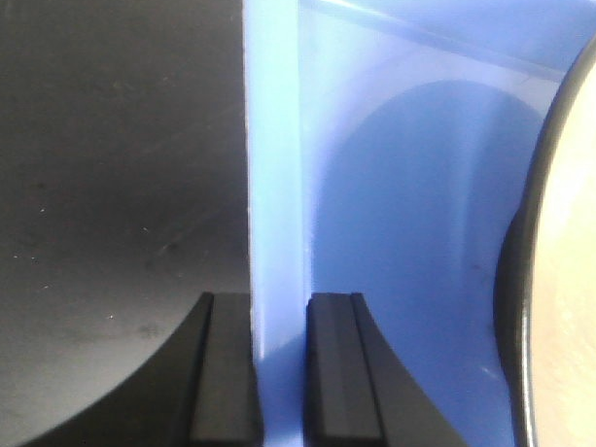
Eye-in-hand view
Q: which one is more distant pixel column 162, row 412 or pixel column 9, row 65
A: Ranking pixel column 162, row 412 and pixel column 9, row 65 by depth, the farther comes out as pixel column 9, row 65.
Q: Work out how far pixel column 45, row 120 is from the camera's viewpoint. I need it in mm.
A: Along the camera's viewing axis, pixel column 45, row 120 is 301 mm out.
Q: For pixel column 19, row 402 and pixel column 429, row 389, whose distance to the camera is larger?
A: Between pixel column 19, row 402 and pixel column 429, row 389, the more distant from the lens is pixel column 19, row 402.
Q: Tell me the distance between pixel column 9, row 65 and pixel column 429, row 389. I need it in mm.
A: The 3D distance between pixel column 9, row 65 and pixel column 429, row 389 comes to 304 mm.
Q: Which one's further back, pixel column 198, row 284 or pixel column 417, row 25?
A: For pixel column 198, row 284 versus pixel column 417, row 25, the deeper object is pixel column 198, row 284.
